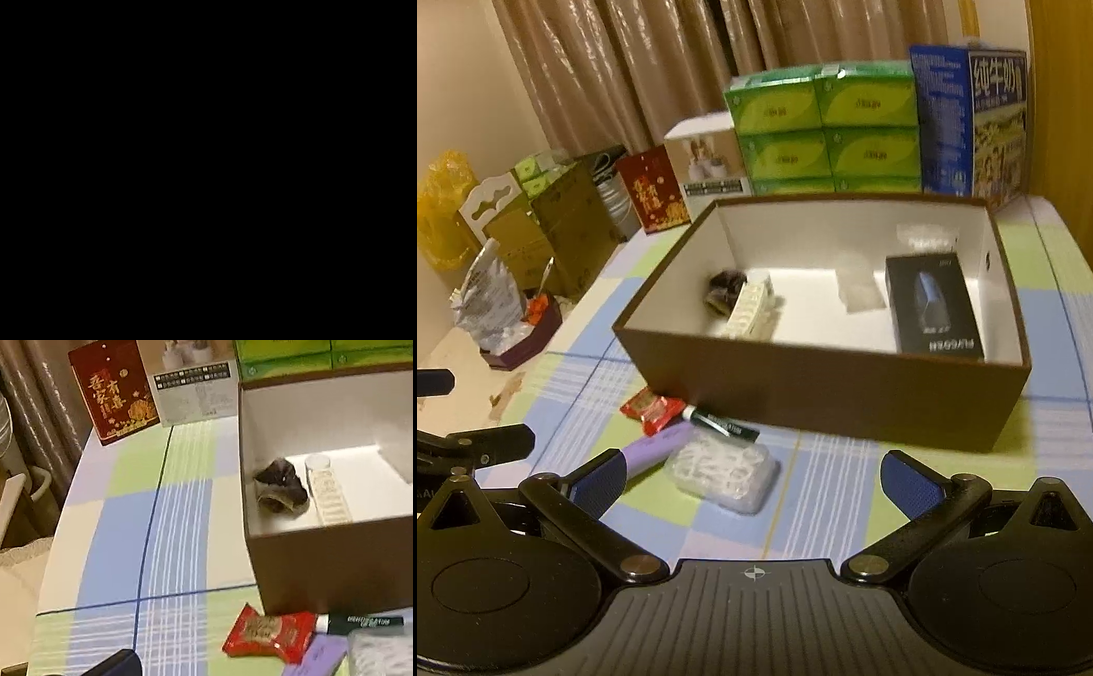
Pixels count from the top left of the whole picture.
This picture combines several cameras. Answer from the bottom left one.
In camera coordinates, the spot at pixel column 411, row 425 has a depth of 48.1cm.
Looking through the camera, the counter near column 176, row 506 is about 51.5cm away.
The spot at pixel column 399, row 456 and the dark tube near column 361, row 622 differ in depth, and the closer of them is the dark tube near column 361, row 622.
